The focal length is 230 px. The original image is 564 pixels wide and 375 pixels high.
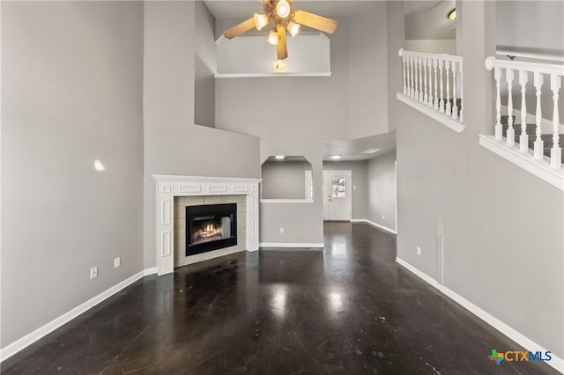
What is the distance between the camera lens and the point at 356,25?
15.0ft

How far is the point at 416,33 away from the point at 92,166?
238 inches

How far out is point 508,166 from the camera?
1991 mm

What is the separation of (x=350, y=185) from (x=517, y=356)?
6999 millimetres

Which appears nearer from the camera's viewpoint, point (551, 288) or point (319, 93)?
point (551, 288)

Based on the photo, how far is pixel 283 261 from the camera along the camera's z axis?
4.07m

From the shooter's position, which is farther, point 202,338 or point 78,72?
point 78,72

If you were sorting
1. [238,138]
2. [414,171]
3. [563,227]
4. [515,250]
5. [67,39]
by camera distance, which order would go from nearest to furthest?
1. [563,227]
2. [515,250]
3. [67,39]
4. [414,171]
5. [238,138]

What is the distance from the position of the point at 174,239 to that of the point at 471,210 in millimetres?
4077

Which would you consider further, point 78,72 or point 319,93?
point 319,93

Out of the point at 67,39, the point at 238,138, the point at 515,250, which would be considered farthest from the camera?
the point at 238,138

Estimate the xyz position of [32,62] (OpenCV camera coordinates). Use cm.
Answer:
(-216, -108, 198)

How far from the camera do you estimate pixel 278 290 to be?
2926 millimetres

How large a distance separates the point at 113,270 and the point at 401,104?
4.76 metres

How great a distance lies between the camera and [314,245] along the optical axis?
4.90 meters

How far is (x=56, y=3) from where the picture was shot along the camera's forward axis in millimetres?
2207

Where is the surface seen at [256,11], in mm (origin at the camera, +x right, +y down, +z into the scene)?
(-543, -3674, 4793)

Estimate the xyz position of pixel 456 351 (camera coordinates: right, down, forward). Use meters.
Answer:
(1.38, 1.30, 1.82)

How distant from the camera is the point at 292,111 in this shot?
4.84 m

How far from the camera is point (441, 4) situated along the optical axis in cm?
412

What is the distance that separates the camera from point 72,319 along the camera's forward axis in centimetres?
229

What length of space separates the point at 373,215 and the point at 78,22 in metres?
8.08

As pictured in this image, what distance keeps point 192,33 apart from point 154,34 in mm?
588
